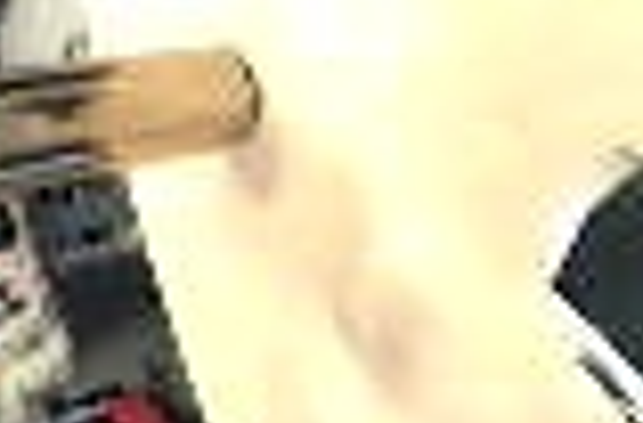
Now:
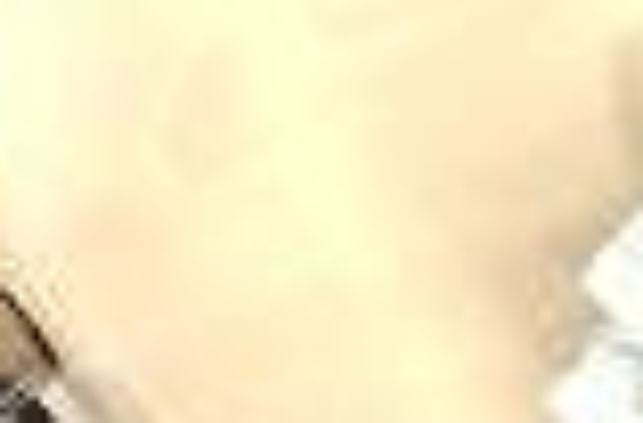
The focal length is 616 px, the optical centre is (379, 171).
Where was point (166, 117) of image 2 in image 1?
out of view
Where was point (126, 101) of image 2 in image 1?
out of view
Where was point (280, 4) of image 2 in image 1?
out of view
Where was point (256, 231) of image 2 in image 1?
out of view
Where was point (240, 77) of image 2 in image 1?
out of view
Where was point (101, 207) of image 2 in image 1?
out of view
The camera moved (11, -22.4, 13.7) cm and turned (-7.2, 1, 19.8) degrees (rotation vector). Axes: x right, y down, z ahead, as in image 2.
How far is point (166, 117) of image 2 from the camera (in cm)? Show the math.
In image 1: out of view, so can't triangulate
Depth by eye ≈ 15.5 cm
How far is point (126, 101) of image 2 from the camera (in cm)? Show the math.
In image 1: out of view, so can't triangulate
Depth by eye ≈ 16.4 cm
